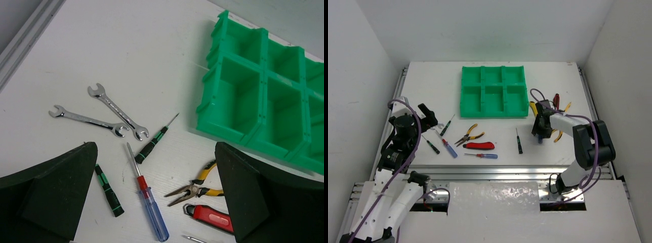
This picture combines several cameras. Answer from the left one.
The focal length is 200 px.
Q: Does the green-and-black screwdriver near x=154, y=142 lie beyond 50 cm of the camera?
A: No.
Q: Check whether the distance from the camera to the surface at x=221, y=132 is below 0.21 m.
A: No.
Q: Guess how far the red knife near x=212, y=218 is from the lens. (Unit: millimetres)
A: 372 mm.
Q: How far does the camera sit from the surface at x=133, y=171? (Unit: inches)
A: 14.8 in.
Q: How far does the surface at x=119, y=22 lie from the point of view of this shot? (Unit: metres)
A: 0.477 m.
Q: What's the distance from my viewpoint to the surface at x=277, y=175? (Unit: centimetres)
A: 8.3 cm.
